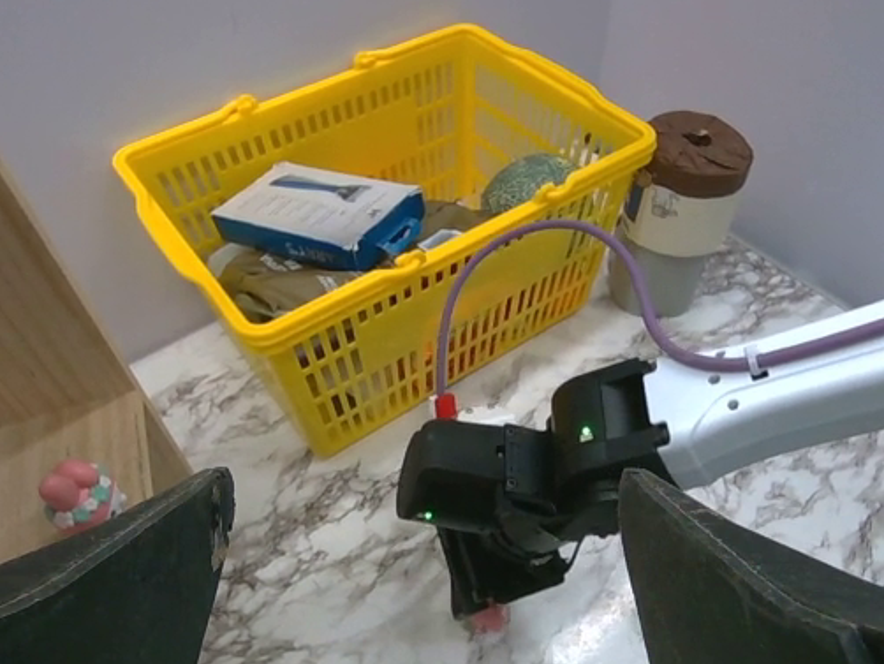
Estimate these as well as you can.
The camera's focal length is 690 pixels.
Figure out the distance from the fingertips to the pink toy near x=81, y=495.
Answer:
I'd put it at 13 inches.
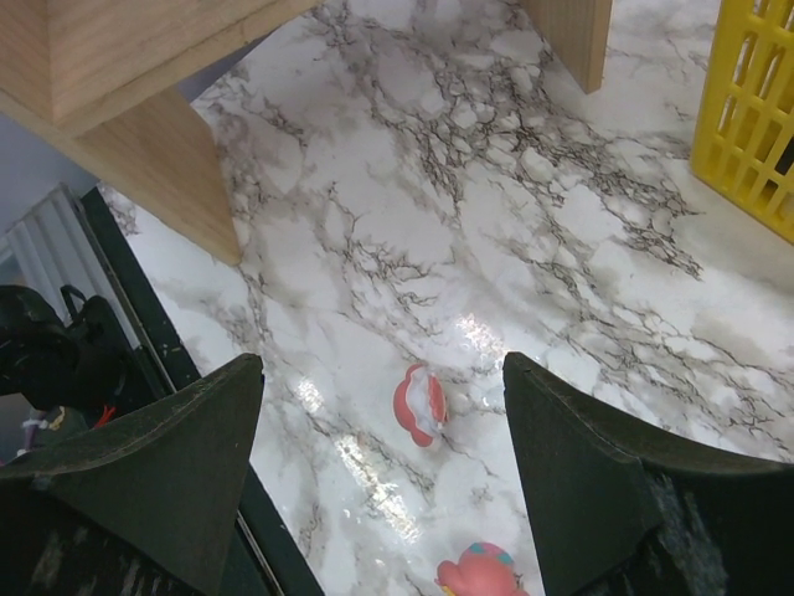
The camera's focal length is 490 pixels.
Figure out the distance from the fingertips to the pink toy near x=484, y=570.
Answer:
I'd put it at 9 inches.
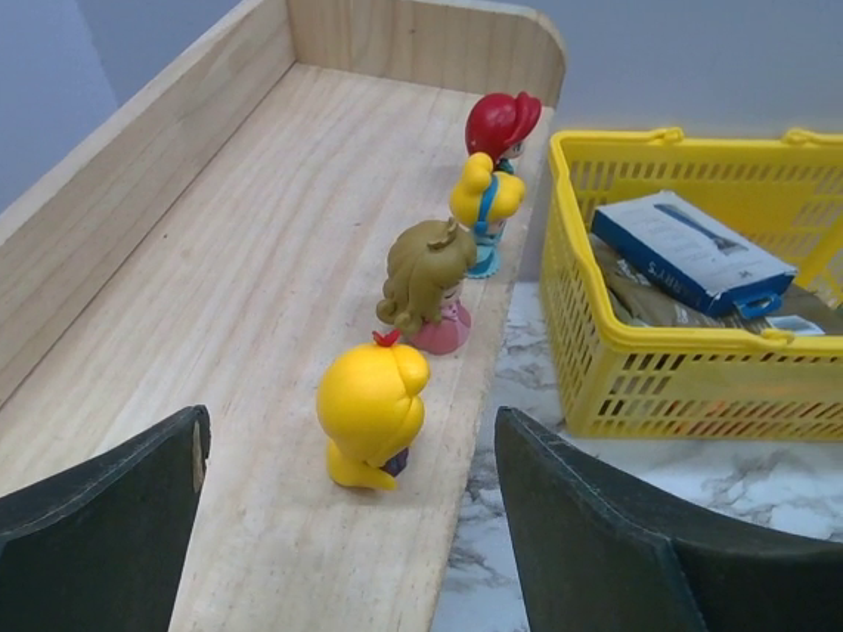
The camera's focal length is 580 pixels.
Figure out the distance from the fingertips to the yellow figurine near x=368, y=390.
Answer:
I'd put it at 1 inch.
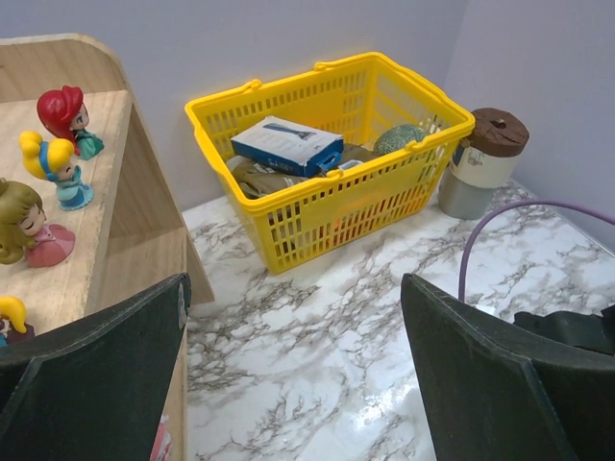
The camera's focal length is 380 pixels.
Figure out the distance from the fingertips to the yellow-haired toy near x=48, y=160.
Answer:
I'd put it at 8 inches.
